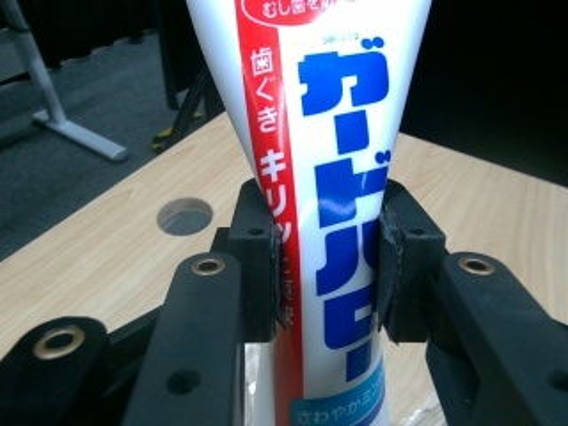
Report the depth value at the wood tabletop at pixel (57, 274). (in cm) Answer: 30.0
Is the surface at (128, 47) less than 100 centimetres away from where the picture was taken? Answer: no
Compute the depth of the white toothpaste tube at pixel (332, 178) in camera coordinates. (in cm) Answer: 8.3
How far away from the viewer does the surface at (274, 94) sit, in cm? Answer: 7.8
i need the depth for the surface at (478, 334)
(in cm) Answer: 6.0
